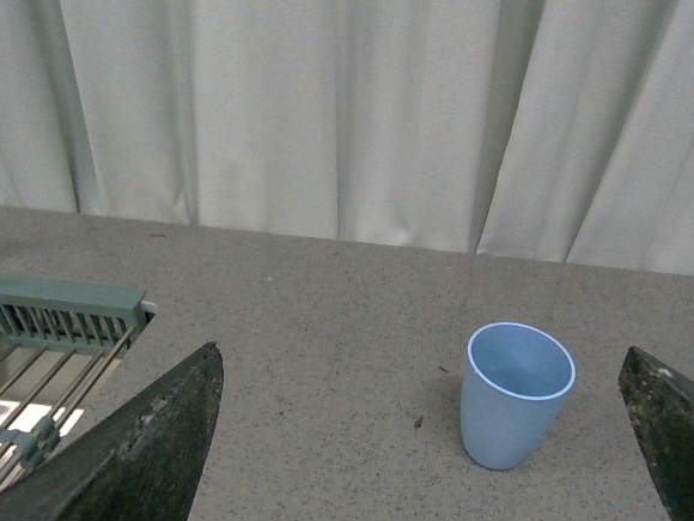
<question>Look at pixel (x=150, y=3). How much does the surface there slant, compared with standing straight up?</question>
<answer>About 1 degree.</answer>
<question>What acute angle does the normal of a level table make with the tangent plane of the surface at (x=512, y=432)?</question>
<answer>About 8 degrees.</answer>
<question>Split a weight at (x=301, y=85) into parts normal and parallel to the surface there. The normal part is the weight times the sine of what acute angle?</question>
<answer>About 1 degree.</answer>
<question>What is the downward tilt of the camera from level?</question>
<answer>About 32 degrees.</answer>
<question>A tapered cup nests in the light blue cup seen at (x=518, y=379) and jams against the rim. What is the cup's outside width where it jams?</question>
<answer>About 7.3 centimeters.</answer>
